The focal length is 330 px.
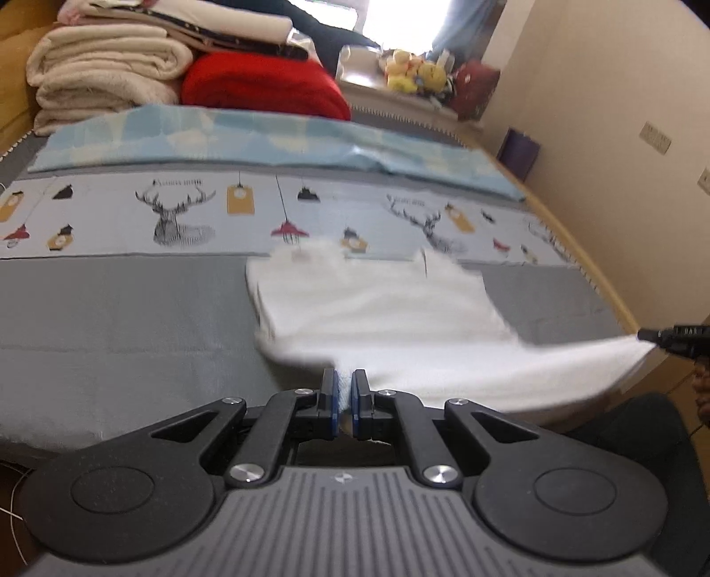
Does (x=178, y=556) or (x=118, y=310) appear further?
(x=118, y=310)

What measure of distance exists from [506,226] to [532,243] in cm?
11.1

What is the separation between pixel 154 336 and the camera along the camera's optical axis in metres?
0.413

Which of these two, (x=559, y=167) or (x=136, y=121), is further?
(x=559, y=167)

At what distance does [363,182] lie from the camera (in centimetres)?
91.2

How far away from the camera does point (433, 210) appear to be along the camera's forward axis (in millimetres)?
919

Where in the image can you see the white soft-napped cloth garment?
(381, 319)

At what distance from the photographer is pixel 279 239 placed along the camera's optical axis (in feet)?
2.087

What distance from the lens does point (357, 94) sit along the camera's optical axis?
55.17 inches

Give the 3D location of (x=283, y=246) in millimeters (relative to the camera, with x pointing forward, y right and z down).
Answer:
(624, -122, -100)

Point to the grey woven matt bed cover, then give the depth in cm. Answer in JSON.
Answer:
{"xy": [110, 319], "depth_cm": 40.4}

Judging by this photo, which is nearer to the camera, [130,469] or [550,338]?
[130,469]

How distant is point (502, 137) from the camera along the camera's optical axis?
1628mm

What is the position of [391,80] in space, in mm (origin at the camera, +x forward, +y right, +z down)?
(1431, 232, -1123)

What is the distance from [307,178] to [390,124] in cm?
83.3

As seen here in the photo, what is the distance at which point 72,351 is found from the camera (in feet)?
1.136

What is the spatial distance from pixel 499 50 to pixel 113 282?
2.130 m

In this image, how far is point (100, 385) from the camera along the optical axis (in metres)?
0.336

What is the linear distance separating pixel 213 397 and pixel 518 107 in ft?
6.820
